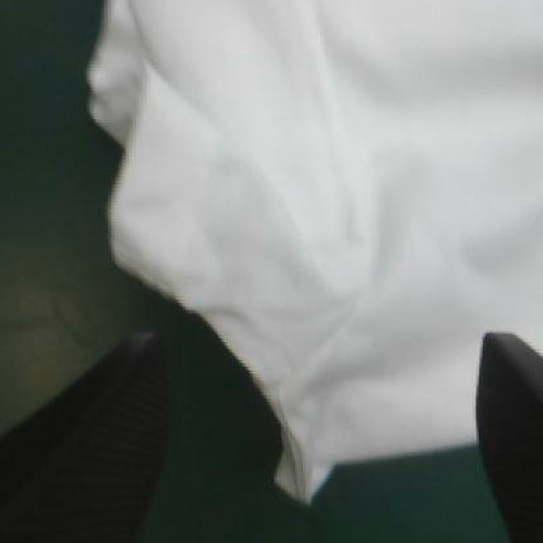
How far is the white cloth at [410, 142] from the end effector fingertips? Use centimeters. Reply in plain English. The distance from the fingertips to the white cloth at [410, 142] is 11.6 cm.
